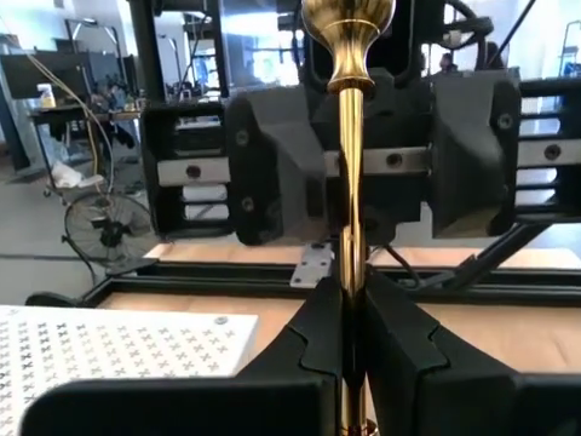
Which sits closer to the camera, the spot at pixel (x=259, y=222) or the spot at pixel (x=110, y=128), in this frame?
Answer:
The spot at pixel (x=259, y=222) is closer.
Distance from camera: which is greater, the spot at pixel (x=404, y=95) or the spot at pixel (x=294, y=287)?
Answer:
It would be the spot at pixel (x=294, y=287).
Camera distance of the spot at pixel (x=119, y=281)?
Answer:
The depth is 0.609 m.
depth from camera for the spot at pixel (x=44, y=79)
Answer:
Roughly 3.866 m.
